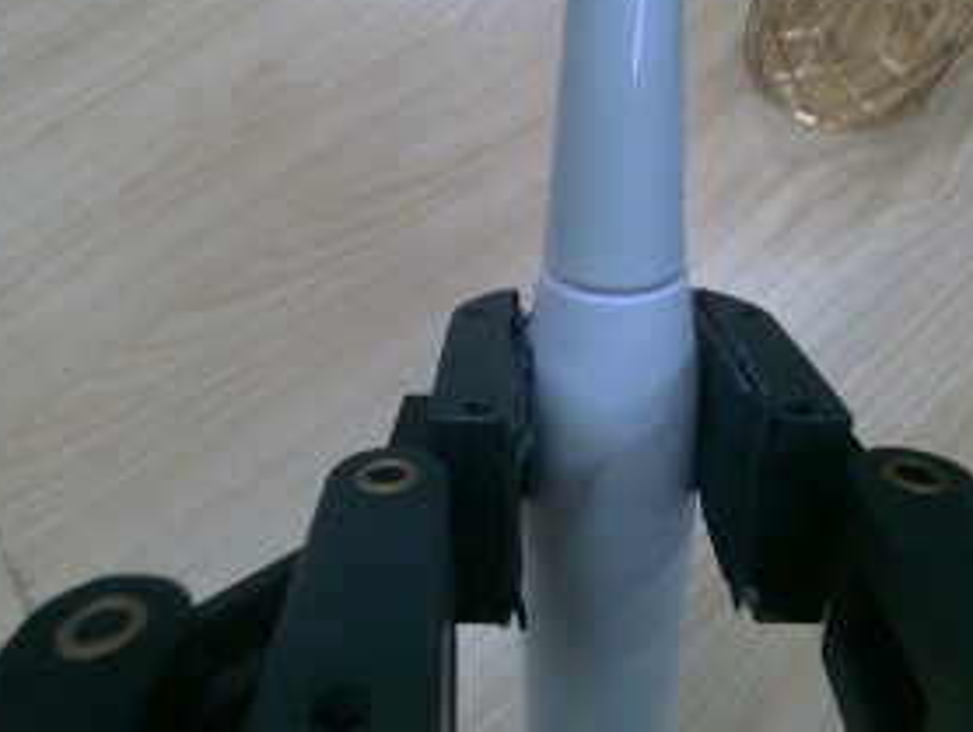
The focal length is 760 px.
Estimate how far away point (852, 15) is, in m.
0.23
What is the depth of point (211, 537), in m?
0.22
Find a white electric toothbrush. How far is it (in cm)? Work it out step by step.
Position in the image: (610, 502)
Endpoints: (534, 310), (691, 313)
Apparent size = sqrt((691 - 534)^2 + (313 - 310)^2) = 157 px
True size: about 1.9 cm
Depth = focal length * true size / apparent size = 760 * 1.9 / 157 = 9.2 cm
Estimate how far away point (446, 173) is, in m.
0.27
